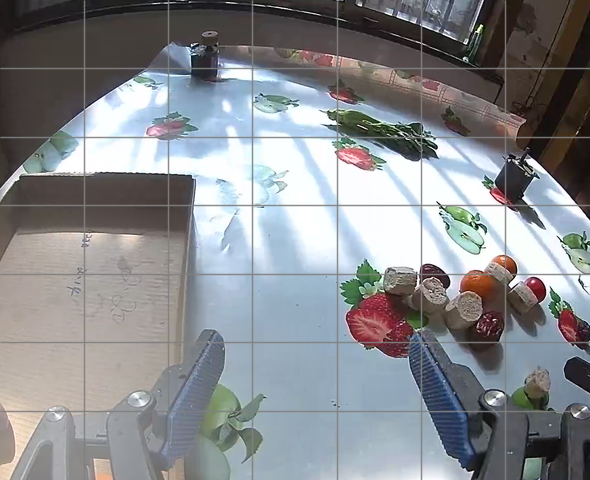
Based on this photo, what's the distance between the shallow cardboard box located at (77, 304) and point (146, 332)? Roughly 6.5 centimeters
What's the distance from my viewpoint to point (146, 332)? Roughly 19.9 centimeters
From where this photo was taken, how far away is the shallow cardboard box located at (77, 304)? Roughly 19.8 centimeters
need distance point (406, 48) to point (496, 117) Roughly 68.2 centimeters
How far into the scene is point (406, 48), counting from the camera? Roughly 109.1 centimeters
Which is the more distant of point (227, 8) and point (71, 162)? Point (227, 8)
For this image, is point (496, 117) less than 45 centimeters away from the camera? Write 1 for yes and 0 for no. 0
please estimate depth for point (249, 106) Roughly 49.5 centimeters
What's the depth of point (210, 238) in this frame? Roughly 27.6 centimeters
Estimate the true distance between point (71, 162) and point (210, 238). Roughly 23.3 centimeters
